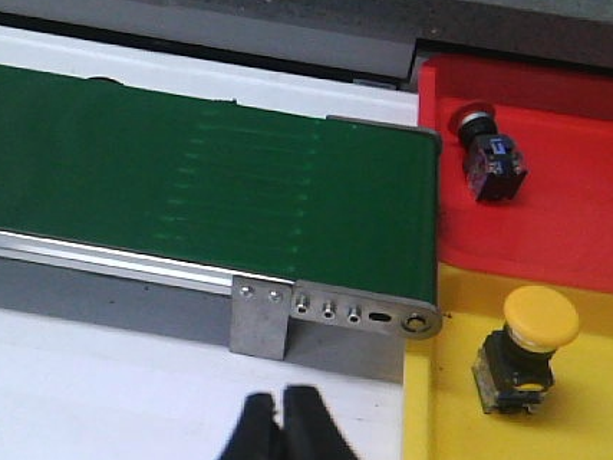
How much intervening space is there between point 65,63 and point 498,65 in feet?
1.234

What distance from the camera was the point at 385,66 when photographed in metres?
0.638

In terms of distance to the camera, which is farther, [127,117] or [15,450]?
[127,117]

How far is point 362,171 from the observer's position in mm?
448

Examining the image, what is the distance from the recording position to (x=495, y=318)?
1.504 feet

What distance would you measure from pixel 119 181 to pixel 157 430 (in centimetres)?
14.6

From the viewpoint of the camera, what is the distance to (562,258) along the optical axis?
0.500m

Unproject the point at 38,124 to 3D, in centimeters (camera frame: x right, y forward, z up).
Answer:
(-17.1, 44.9, 6.7)

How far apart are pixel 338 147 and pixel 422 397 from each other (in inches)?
6.67

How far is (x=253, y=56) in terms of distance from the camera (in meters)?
0.650

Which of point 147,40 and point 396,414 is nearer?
point 396,414

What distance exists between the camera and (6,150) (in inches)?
16.86

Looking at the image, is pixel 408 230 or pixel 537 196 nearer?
pixel 408 230

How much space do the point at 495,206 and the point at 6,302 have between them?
34.8 cm

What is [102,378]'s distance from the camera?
0.403 metres

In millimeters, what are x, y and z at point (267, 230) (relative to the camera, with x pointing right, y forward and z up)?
(-22, 403, 0)

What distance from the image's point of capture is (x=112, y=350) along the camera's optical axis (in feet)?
1.370

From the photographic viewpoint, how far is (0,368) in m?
0.400

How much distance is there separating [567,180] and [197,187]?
0.304 metres

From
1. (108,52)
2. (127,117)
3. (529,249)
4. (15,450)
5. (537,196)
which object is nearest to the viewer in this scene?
(15,450)

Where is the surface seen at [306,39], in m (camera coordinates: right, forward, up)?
(0.000, 0.627, 0.166)

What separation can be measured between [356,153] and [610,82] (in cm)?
27.2

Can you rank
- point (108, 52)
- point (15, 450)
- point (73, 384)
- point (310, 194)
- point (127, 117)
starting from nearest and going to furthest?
1. point (15, 450)
2. point (73, 384)
3. point (310, 194)
4. point (127, 117)
5. point (108, 52)
